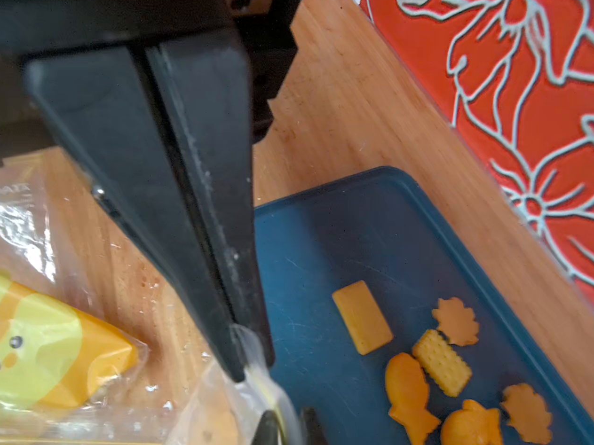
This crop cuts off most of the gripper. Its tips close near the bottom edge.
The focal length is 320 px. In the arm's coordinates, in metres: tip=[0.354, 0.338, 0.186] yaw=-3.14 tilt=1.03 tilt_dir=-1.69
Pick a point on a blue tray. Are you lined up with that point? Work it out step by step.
Blue tray: at (362, 228)
Where the gripper would land, going straight down: (291, 426)
Gap right in the image ~ 0.110 m
Gap up in the image ~ 0.188 m
Image right, in the arm's axes = (cos(yaw), sin(yaw)) = (cos(-3.14), sin(-3.14)) = (-1.000, -0.002)
Image up, in the arm's axes = (-sin(yaw), cos(yaw)) = (0.002, -1.000)
Move = gap right * image right + gap up * image up = 0.110 * (-1.000, -0.002) + 0.188 * (0.002, -1.000) = (-0.110, -0.188) m
Goal = tip + move = (0.354, 0.338) + (-0.110, -0.188) = (0.244, 0.150) m
Distance to move = sqrt((-0.110)**2 + (-0.188)**2) = 0.218 m
Lined up (within 0.02 m)? 0.218 >= 0.02, so no
